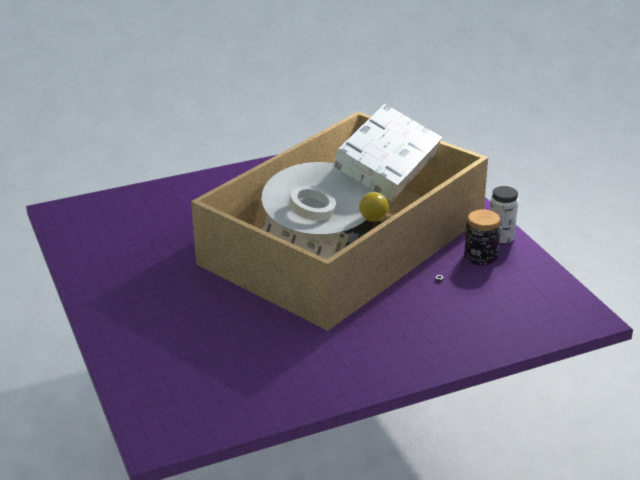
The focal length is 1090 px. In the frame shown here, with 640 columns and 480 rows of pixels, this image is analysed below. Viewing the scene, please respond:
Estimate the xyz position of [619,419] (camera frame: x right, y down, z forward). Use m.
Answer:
(0.856, 0.513, 3.103)

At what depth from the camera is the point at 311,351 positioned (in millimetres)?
2251

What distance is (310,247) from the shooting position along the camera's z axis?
97.86 inches

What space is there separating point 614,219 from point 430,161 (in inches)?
61.13

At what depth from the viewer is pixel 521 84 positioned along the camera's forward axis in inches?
199.11

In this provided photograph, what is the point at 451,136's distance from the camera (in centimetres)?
461.4

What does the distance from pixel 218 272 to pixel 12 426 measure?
1.002 meters

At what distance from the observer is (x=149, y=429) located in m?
2.054

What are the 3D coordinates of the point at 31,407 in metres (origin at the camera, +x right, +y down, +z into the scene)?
(-0.842, 0.489, 3.169)

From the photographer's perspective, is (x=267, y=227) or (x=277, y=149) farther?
(x=277, y=149)

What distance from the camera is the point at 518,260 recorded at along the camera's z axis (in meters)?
2.533

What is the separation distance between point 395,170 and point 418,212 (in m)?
0.141

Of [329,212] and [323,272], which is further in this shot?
[329,212]

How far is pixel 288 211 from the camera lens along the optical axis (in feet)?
8.223

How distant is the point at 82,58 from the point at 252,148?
132.0 centimetres

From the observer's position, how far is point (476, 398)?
10.451 feet
